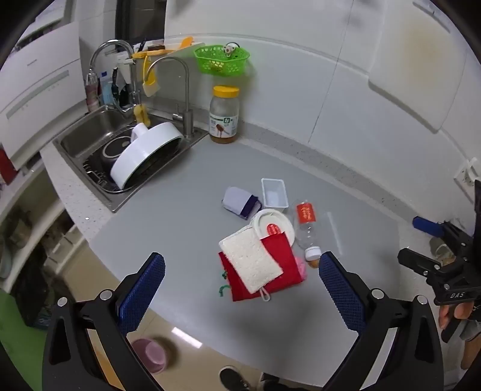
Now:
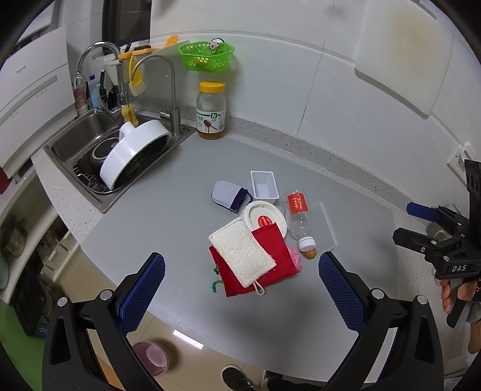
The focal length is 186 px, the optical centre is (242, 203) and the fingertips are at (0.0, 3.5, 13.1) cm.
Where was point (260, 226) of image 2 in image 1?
[269, 234]
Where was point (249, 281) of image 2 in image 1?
[256, 288]
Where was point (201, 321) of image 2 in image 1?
[205, 323]
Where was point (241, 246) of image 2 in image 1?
[250, 254]
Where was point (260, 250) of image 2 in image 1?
[268, 258]
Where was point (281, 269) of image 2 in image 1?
[287, 277]
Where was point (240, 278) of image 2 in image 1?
[247, 285]
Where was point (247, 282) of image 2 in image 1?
[254, 288]
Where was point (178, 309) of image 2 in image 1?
[184, 311]
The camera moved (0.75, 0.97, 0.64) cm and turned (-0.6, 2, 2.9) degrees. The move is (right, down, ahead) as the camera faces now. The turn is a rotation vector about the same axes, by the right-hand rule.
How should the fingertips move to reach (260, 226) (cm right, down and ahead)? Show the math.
Same point in image 1: (269, 234)
Lens distortion: small
With the camera's turn undone = (269, 234) rotated by (0.6, -2, -2.9) degrees = (264, 231)
Parallax in y = 231 − 226 = 5 px, too small to triangulate
Estimated depth ≈ 34.6 cm
Right of the camera = (x − centre x) × depth ÷ focal length = (260 − 242) × 34.6 ÷ 186 = 3.3 cm
Down from the camera = (y − centre y) × depth ÷ focal length = (226 − 203) × 34.6 ÷ 186 = 4.3 cm
From the fingertips = (right, down, depth) − fingertips = (3.3, 4.3, 34.6) − (0.0, 3.5, 13.1) = (3.3, 0.8, 21.5) cm
Would closing now pinch that exact spot? no
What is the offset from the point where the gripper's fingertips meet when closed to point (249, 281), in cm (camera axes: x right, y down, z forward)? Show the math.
Same point in image 1: (256, 288)
Lens distortion: small
With the camera's turn undone = (256, 288) rotated by (0.6, -2, -2.9) degrees = (254, 285)
Parallax in x = 254 − 249 = 5 px, too small to triangulate
Estimated depth ≈ 27.1 cm
Right of the camera ≈ 1.0 cm
Down from the camera ≈ 12.2 cm
From the fingertips = (right, down, depth) − fingertips = (1.0, 12.2, 27.1) − (0.0, 3.5, 13.1) = (1.0, 8.7, 14.0) cm
Would closing now pinch that exact spot? no
